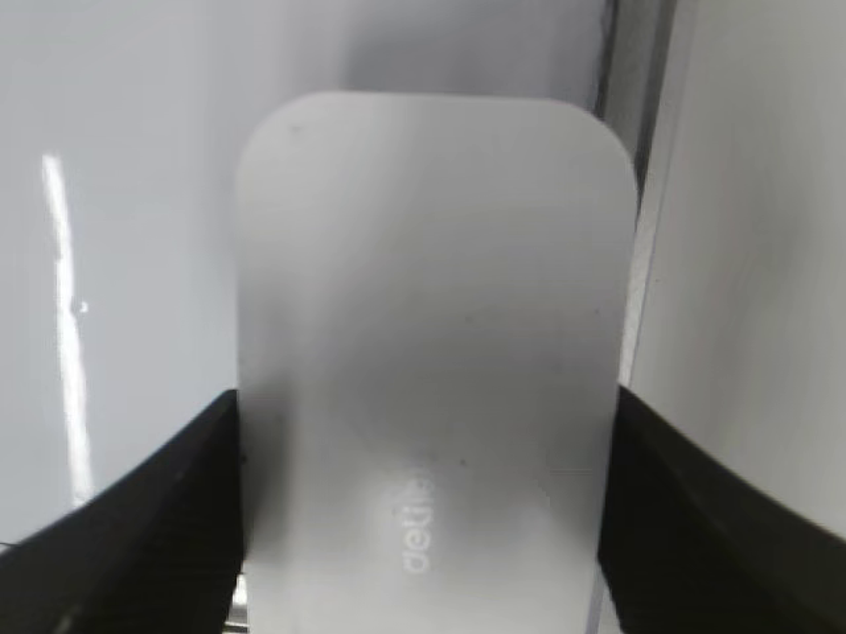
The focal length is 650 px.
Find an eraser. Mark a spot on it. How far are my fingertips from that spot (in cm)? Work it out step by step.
Where the fingertips would meet: pixel (419, 429), depth ~ 12.1 cm
Eraser: pixel (430, 330), depth ~ 10.1 cm
Ahead = object depth - fingertip depth = 10.1 - 12.1 = -2.0 cm
Right of the fingertips ~ 0.2 cm
Down from the fingertips ~ -2.0 cm
Distance = sqrt(ahead**2 + right**2 + down**2) = sqrt((-2.0)**2 + 0.2**2 + (-2.0)**2) = 2.8 cm
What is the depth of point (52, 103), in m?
0.163
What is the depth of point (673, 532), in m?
0.084
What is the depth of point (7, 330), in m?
0.181
